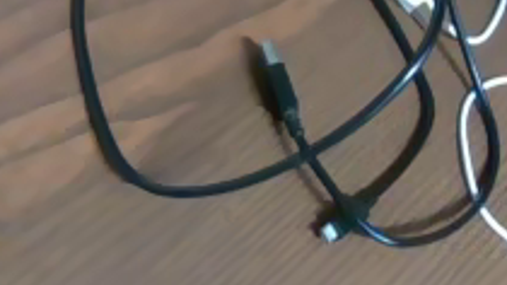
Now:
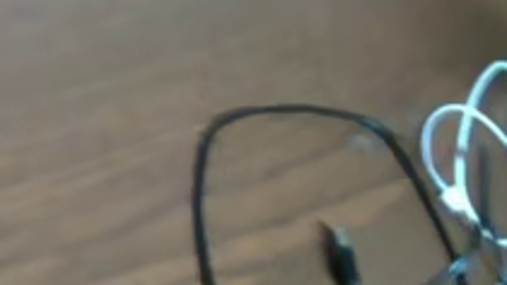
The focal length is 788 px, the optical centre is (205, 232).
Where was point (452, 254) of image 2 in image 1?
[410, 59]
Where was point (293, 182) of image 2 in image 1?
out of view
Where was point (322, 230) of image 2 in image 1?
[245, 48]
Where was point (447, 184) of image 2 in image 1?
out of view
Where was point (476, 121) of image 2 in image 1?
out of view
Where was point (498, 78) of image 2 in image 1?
out of view
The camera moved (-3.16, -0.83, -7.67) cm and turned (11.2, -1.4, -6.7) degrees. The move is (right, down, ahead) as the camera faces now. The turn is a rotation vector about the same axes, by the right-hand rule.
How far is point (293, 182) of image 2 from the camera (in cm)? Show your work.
Match in image 1: out of view, so can't triangulate
Depth by eye: about 42.9 cm
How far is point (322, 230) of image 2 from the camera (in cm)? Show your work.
Match in image 1: (245, 48)
Lens distortion: small
Corrected for the turn = (245, 48) rotated by (-11.2, 1.4, 6.7) degrees = (275, 212)
Parallax in x = 275 - 322 = -47 px
Pixels from centre = 275 - 205 = 70 px
Depth = (focal length * move right - pixels from centre * move ahead) / parallax = (788 * (-3.16) - 70 * (-7.67)) / (-47) = (-2490.08 - (-536.9)) / (-47) = -1953.18 / (-47) = 41.6 cm
